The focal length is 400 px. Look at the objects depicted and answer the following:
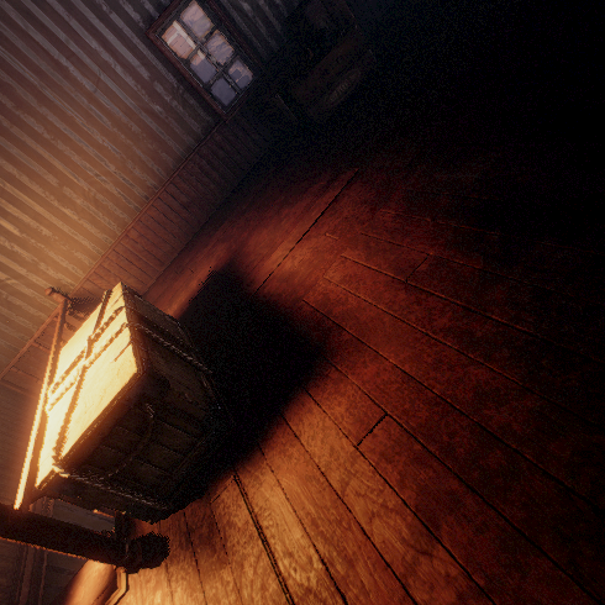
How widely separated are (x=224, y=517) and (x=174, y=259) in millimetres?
4845

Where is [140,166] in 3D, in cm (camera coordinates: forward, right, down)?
(595, -247, -206)

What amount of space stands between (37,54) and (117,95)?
0.99m

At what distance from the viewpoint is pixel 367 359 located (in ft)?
8.17

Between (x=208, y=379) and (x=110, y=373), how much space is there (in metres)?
0.93

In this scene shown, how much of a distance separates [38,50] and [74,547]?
19.0 feet

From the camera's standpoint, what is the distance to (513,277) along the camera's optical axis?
218 cm

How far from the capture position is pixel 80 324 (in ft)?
20.4

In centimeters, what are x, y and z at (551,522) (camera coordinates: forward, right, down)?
(146, 90, 80)

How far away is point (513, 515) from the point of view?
1542 mm

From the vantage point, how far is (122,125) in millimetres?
5683

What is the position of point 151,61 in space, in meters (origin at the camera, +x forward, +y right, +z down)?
(5.60, -2.15, -3.41)

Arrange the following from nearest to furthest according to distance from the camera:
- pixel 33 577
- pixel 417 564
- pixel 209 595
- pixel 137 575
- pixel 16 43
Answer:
pixel 417 564, pixel 209 595, pixel 137 575, pixel 33 577, pixel 16 43

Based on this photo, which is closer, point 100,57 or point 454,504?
point 454,504

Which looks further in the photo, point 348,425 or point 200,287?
point 200,287

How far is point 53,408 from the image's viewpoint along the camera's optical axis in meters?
3.08

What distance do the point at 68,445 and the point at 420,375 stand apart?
2203 millimetres

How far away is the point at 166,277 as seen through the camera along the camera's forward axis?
6258 millimetres

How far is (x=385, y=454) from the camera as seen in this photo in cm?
202

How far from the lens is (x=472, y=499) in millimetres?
1657

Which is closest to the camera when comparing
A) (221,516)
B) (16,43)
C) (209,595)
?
(209,595)

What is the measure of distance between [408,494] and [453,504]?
0.21 metres

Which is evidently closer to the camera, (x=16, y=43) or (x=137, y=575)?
(x=137, y=575)
